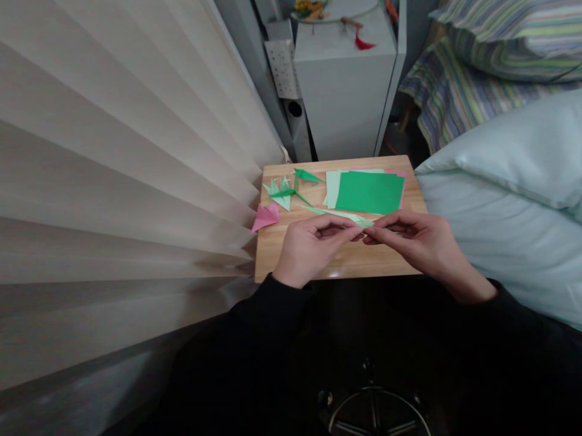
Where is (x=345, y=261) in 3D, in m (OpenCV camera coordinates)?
(0.115, 0.123, 0.396)

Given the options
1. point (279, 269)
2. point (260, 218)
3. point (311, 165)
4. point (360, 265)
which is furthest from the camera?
point (311, 165)

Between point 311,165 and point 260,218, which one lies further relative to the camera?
point 311,165

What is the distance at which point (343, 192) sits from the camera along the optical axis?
0.47 meters

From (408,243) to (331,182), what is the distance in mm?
349

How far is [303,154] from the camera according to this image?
894 mm

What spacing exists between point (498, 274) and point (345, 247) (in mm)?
282

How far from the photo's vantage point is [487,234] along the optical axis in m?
0.30

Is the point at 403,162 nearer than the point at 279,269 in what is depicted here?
No

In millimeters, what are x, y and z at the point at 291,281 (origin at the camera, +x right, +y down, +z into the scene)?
(1, 93, 213)

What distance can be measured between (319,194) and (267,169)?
0.605ft

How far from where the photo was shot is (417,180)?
0.44 m

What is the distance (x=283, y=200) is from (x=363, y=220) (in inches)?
11.37

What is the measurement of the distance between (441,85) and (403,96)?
45.0 cm

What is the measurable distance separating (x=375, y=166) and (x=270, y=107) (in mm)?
483

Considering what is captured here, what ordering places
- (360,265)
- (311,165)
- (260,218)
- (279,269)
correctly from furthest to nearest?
(311,165)
(260,218)
(360,265)
(279,269)

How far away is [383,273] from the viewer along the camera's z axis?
35.3 cm

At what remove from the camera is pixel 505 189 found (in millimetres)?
284

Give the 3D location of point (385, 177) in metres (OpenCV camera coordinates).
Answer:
(0.240, -0.139, 0.457)

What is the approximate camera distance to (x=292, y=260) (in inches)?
8.50

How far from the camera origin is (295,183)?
0.51 m

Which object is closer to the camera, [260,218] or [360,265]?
[360,265]

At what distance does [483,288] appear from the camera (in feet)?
0.52
